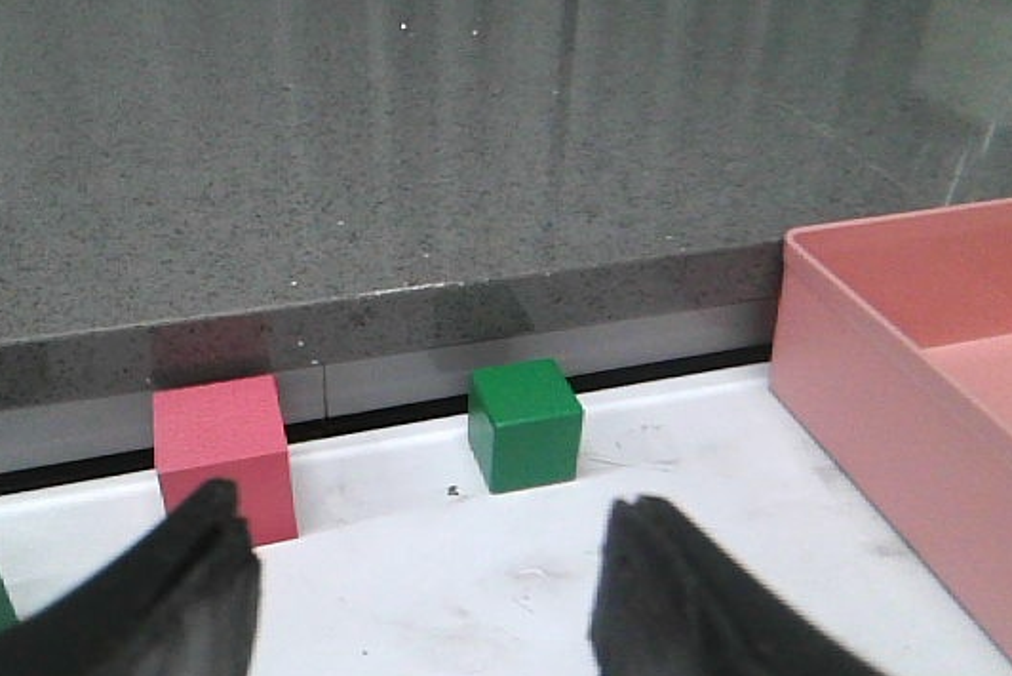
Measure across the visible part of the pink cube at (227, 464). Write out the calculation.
Real size ≈ 5.7 cm
Endpoints: (159, 475), (287, 456)
Size in pixels = √((287 - 159)² + (475 - 456)²) = 129 px
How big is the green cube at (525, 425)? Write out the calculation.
Real size ≈ 6.4 cm
Endpoints: (516, 365), (535, 485)
Size in pixels = √((535 - 516)² + (485 - 365)²) = 121 px
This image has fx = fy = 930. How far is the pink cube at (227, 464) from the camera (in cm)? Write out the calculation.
Distance from the camera = focal length · real size / size in pixels = 930 · 5.7 / 129 = 41.1 cm
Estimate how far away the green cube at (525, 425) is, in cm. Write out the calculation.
Distance from the camera = focal length · real size / size in pixels = 930 · 6.4 / 121 = 49.2 cm
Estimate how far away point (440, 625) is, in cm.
42.4
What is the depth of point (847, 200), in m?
0.56
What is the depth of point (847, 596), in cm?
43.8
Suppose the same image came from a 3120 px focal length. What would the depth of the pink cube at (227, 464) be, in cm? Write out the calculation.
Distance from the camera = focal length · real size / size in pixels = 3120 · 5.7 / 129 = 137.9 cm
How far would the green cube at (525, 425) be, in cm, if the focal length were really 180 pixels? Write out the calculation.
Distance from the camera = focal length · real size / size in pixels = 180 · 6.4 / 121 = 9.5 cm
